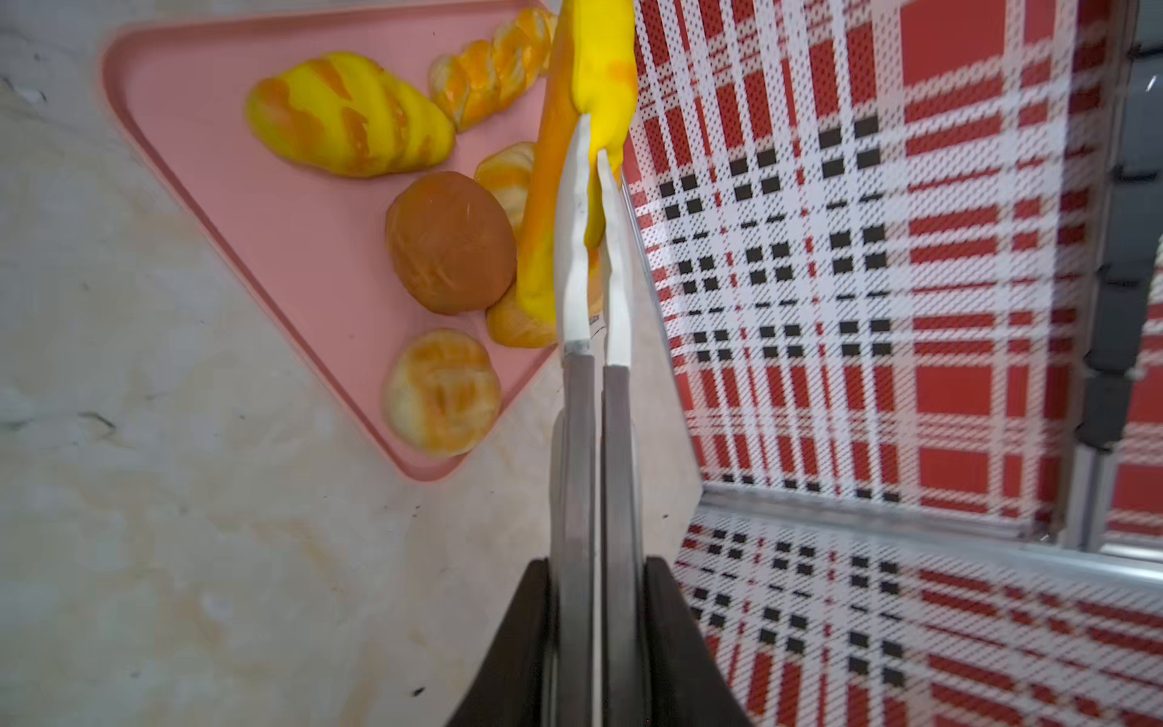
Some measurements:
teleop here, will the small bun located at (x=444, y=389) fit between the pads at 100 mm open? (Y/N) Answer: Y
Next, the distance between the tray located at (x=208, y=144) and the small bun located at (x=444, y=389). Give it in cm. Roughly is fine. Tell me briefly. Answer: Straight-line distance, the tray located at (x=208, y=144) to the small bun located at (x=444, y=389): 16 cm.
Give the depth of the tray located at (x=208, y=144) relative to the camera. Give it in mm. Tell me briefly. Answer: The camera is separated from the tray located at (x=208, y=144) by 205 mm.
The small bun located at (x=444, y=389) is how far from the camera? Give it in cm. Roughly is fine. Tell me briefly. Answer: Along the camera's viewing axis, the small bun located at (x=444, y=389) is 26 cm out.
